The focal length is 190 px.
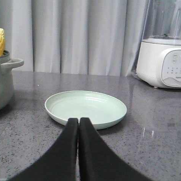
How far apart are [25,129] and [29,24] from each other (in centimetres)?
54.9

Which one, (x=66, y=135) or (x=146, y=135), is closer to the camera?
(x=66, y=135)

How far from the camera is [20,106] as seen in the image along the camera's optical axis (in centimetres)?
48.8

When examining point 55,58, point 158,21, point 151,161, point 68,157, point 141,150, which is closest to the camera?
point 68,157

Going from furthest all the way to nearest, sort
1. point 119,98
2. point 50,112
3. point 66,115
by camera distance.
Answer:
point 119,98, point 66,115, point 50,112

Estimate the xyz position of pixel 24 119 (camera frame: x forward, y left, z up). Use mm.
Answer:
(425, 150, -67)

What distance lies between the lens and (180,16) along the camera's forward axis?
0.70 metres

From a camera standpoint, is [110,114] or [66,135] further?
[110,114]

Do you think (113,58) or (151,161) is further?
(113,58)

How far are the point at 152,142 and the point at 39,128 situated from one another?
9.01 inches

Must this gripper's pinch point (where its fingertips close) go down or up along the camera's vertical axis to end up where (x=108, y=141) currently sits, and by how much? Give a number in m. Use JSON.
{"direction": "down", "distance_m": 0.072}

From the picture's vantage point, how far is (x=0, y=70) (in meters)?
0.40

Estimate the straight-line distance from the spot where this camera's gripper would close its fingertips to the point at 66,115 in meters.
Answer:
0.32

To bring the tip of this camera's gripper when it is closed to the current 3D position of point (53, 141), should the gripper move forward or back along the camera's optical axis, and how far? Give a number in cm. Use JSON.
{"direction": "forward", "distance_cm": 23.4}

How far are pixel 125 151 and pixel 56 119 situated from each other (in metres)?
0.15

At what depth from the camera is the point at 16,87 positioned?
623mm

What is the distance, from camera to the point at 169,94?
670 millimetres

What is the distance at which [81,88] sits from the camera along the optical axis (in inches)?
26.37

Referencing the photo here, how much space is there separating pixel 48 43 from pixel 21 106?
42.5 cm

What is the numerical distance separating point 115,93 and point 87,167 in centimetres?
58.2

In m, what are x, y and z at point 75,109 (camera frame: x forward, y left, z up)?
(0.477, 0.037, -0.048)

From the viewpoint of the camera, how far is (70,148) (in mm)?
81

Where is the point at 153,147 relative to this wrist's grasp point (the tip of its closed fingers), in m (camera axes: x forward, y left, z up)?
(0.244, -0.125, -0.081)

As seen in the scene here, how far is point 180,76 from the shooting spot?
68.5 cm

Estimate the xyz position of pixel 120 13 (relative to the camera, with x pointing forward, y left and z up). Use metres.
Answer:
(0.792, -0.125, 0.326)

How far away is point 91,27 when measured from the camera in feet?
2.68

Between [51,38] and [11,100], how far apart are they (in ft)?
1.30
